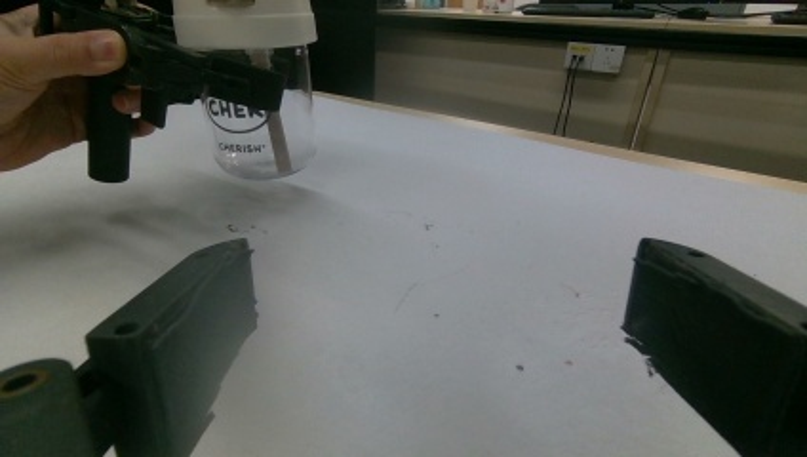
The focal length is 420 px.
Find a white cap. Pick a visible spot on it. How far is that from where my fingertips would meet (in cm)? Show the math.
Where the fingertips would meet: pixel (435, 252), depth: about 11.2 cm
White cap: pixel (217, 23), depth: about 22.4 cm
Ahead = object depth - fingertip depth = 22.4 - 11.2 = 11.2 cm
Right of the fingertips: about -11.0 cm
Down from the fingertips: about -11.8 cm
Straight-line distance = sqrt(ahead^2 + right^2 + down^2) = sqrt(11.2^2 + (-11.0)^2 + (-11.8)^2) = 19.6 cm
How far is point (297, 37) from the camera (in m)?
0.245
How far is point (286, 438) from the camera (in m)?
0.148
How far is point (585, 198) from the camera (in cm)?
32.8
